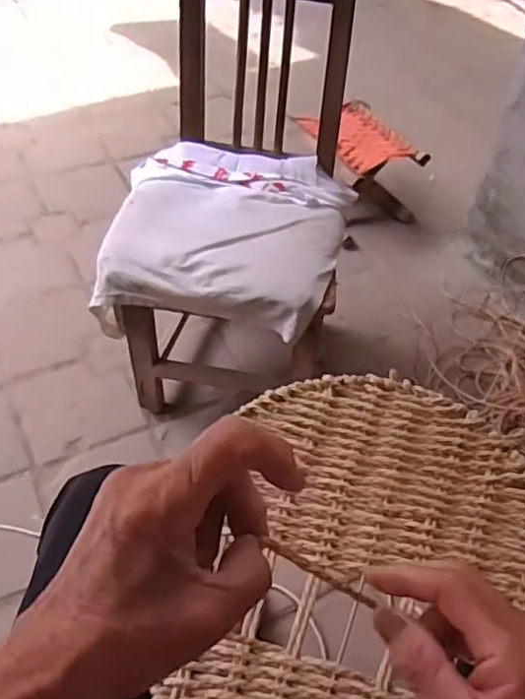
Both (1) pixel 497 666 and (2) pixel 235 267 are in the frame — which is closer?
(1) pixel 497 666

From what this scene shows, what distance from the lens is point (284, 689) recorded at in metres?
0.358

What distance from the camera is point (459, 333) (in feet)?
4.397

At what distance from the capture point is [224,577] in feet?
0.780

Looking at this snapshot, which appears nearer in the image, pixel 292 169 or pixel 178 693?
pixel 178 693

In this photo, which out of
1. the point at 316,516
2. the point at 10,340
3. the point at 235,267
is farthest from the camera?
the point at 10,340

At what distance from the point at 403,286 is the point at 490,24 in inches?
66.32

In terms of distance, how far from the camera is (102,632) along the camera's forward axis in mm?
217

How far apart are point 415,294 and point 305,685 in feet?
3.839

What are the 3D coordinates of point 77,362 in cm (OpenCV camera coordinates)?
(-35.2, 2.9, 121.1)

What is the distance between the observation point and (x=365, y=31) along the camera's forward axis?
8.264 feet

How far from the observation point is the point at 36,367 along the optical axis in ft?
3.995

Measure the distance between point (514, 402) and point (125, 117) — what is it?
1414 mm

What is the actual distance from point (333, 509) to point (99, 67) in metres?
1.974

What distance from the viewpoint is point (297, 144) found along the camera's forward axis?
5.216 feet

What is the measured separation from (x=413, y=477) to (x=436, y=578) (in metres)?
0.141

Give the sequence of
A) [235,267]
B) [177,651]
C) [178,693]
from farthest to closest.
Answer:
[235,267], [178,693], [177,651]

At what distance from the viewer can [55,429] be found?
1.150 metres

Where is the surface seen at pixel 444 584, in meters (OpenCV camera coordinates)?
(0.085, 0.110, 0.276)

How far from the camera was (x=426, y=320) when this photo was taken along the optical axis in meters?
1.363

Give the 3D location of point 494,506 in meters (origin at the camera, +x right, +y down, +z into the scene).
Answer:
(0.159, 0.108, 0.408)

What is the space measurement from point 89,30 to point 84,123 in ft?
1.635

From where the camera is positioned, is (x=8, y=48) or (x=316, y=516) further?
(x=8, y=48)
